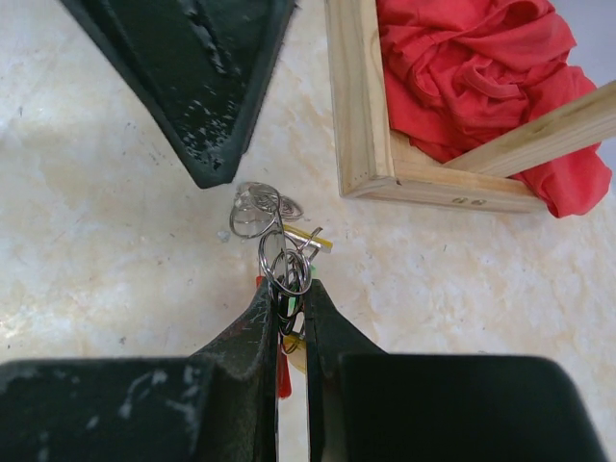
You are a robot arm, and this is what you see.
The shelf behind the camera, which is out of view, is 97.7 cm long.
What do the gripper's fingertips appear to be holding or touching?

A cluster of looped metal wire pieces

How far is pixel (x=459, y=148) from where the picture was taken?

35.3 cm

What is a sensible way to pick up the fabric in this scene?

Pinch a loose fold and lift gently

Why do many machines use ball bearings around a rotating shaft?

They reduce friction so the shaft can turn smoothly.

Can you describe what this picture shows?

A dark gripper reaches toward a cluster of shiny wire loops with colourful bits on a pale surface, near a wooden frame holding red cloth and a dark green object.

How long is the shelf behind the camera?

97.7 cm

